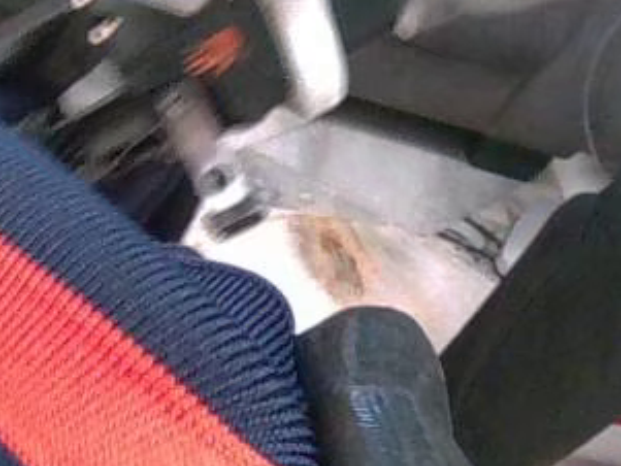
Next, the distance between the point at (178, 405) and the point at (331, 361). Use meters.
0.017 meters
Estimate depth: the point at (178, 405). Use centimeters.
6.6 centimeters
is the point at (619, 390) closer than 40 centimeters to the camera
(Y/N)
N
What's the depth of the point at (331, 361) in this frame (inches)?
3.0 inches
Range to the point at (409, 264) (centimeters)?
116.7 centimeters
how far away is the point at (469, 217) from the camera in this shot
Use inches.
50.8 inches
